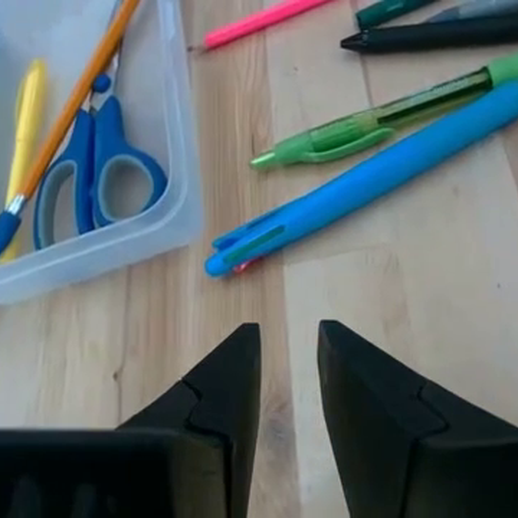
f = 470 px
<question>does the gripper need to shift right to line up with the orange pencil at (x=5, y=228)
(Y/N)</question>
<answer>N</answer>
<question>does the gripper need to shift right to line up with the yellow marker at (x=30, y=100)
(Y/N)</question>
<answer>N</answer>
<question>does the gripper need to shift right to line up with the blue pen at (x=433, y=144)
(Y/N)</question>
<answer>Y</answer>
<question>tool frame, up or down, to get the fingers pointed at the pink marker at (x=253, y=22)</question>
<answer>up</answer>
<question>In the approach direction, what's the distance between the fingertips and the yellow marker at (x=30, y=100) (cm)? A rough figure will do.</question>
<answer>around 20 centimetres</answer>
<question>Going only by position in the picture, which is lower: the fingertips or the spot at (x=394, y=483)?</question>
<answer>the spot at (x=394, y=483)</answer>
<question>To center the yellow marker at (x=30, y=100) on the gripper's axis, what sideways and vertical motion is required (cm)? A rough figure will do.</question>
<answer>14 centimetres left, then 5 centimetres up</answer>
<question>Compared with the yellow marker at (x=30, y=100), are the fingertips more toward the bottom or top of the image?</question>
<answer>bottom</answer>
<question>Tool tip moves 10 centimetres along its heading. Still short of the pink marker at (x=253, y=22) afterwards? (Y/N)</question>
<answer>Y</answer>
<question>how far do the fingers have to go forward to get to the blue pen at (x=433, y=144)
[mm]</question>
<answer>around 77 millimetres</answer>
